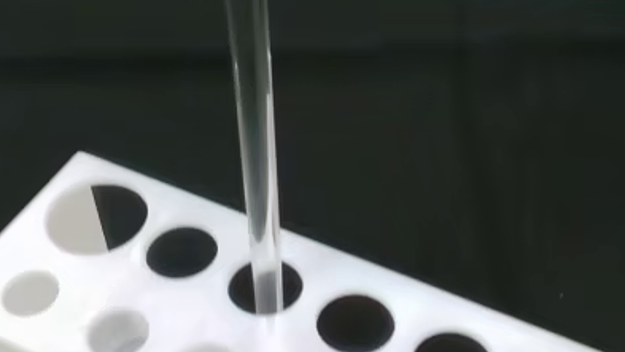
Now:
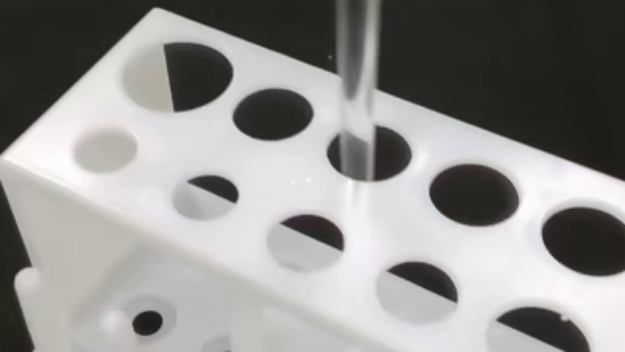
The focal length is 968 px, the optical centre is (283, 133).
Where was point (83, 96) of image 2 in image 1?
[12, 241]
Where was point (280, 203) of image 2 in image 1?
[185, 338]
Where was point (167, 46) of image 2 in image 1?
[93, 187]
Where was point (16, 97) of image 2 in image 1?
out of view
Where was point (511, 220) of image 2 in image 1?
[386, 347]
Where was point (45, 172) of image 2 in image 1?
out of view
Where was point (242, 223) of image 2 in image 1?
out of view
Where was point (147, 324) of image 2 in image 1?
out of view
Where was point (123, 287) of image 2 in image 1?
out of view
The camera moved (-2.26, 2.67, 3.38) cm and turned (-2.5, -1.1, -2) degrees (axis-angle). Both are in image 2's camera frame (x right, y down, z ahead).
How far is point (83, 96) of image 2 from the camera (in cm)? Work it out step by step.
Same point in image 1: (12, 241)
Lens distortion: small
With the camera's turn undone = (12, 241) rotated by (2.5, 1.1, 2) degrees = (30, 189)
Parallax in y = 189 - 96 = 93 px
Pixels from centre = 189 - 133 = 56 px
Depth = (focal length * move down - pixels from centre * move ahead) / parallax = (968 * 2.67 - 56 * 3.38) / 93 = (2584.56 - 189.28) / 93 = 2395.28 / 93 = 25.8 cm
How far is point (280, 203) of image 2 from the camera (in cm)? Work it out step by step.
Same point in image 1: (185, 338)
Lens distortion: small
With the camera's turn undone = (185, 338) rotated by (2.5, 1.1, 2) degrees = (198, 291)
Parallax in y = 291 - 203 = 88 px
Pixels from centre = 291 - 133 = 158 px
Depth = (focal length * move down - pixels from centre * move ahead) / parallax = (968 * 2.67 - 158 * 3.38) / 88 = (2584.56 - 534.04) / 88 = 2050.52 / 88 = 23.3 cm
